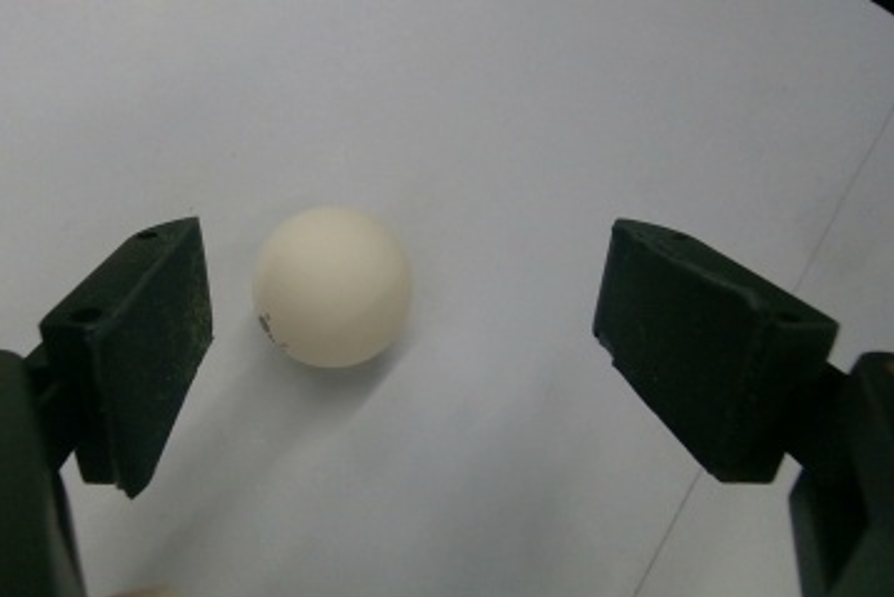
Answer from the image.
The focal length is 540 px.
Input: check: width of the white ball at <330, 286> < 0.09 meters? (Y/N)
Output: Y
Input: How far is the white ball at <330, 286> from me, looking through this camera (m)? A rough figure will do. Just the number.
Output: 0.12
